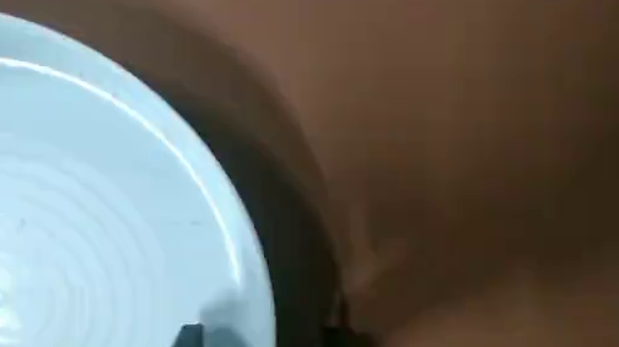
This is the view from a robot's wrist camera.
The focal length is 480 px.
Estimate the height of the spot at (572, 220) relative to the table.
0.000 m
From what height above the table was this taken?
0.145 m
